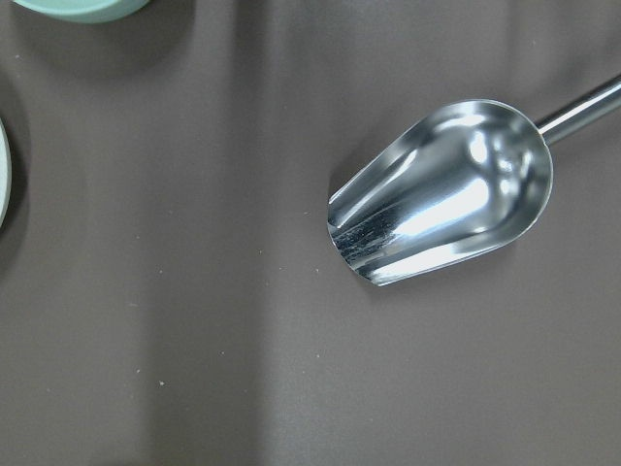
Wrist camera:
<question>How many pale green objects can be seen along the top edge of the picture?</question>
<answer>There is one pale green object at the top edge.</answer>
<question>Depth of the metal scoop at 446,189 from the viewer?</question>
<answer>30.1 cm</answer>
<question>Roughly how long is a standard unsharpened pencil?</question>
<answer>A standard unsharpened pencil is about 19 centimetres long.</answer>
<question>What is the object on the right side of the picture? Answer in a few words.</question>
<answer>A shiny metal scoop</answer>
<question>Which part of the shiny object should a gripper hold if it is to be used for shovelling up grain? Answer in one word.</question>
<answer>Handle</answer>
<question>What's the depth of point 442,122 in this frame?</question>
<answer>28.9 cm</answer>
